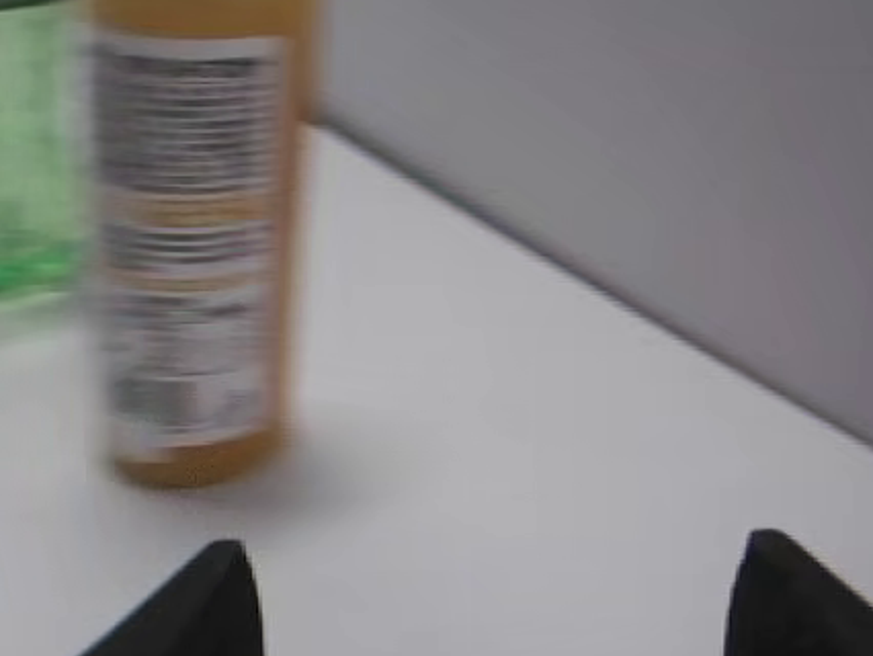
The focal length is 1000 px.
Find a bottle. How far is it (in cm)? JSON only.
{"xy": [205, 39], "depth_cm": 21.0}
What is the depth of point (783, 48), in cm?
28.6
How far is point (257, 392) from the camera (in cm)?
26.9
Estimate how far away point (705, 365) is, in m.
0.337
